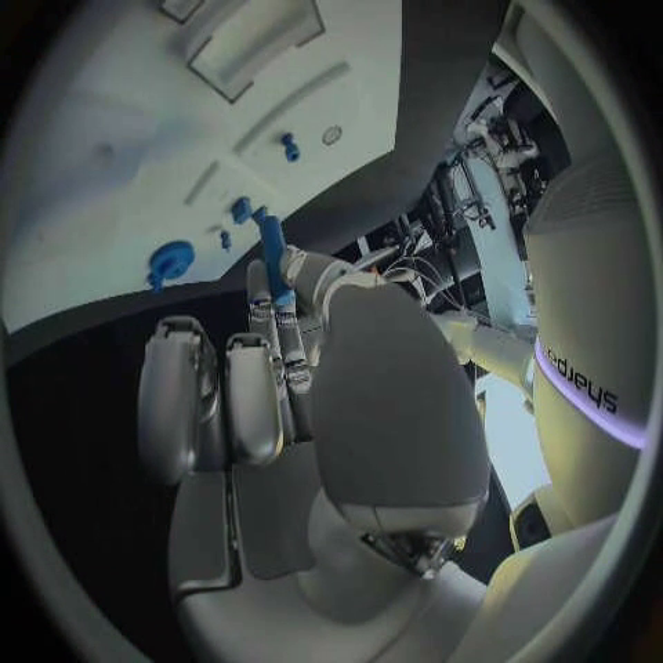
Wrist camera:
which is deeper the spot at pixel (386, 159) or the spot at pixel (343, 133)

The spot at pixel (386, 159)

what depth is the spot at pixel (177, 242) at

17.9 centimeters

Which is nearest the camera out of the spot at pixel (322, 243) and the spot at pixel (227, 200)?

The spot at pixel (227, 200)

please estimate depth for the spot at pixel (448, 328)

46.4 centimeters

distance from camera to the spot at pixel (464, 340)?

43.9 centimeters

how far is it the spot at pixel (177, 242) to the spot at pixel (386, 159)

32.4 centimeters

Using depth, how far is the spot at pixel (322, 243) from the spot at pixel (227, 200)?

39.8 centimeters

